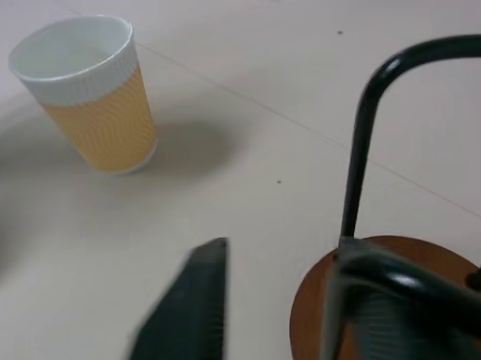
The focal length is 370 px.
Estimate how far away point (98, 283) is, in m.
0.214
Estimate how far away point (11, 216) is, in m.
0.255
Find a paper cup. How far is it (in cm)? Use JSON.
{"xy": [105, 120], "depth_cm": 22.9}
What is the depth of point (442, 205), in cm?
22.0
